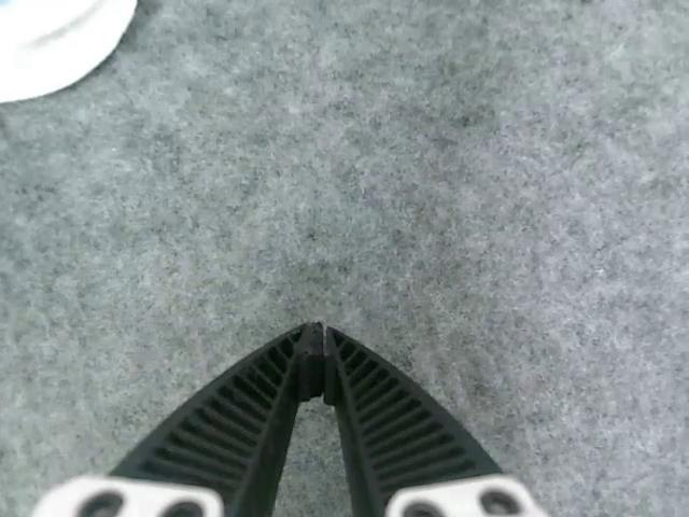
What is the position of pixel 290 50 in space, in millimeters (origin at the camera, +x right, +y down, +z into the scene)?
(-19, -62, 144)

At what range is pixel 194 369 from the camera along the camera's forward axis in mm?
133

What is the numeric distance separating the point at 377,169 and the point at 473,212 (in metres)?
0.03

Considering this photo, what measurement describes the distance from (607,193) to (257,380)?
114 mm

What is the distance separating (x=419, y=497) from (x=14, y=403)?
0.12m

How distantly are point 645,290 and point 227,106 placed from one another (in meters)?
0.13

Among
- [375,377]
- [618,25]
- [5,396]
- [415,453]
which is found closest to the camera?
[415,453]

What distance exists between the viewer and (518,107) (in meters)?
0.15

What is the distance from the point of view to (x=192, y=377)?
0.13 m

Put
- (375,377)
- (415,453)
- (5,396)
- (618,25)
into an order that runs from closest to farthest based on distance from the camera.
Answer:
(415,453), (375,377), (5,396), (618,25)

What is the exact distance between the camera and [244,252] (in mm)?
137

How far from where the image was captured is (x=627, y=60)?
150mm

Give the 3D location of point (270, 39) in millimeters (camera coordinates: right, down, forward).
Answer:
(-25, -65, 143)

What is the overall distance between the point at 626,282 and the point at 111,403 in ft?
0.49

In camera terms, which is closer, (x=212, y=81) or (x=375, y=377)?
(x=375, y=377)

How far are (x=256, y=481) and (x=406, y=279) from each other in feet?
0.24

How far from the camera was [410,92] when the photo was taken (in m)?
0.14

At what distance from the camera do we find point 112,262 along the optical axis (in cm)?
13.5

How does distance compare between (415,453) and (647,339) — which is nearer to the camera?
(415,453)

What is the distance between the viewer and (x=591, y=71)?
0.15m

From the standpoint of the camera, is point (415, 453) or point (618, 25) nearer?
point (415, 453)

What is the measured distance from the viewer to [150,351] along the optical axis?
133 millimetres

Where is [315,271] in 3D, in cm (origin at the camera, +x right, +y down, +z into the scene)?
(-1.1, 0.4, 13.8)
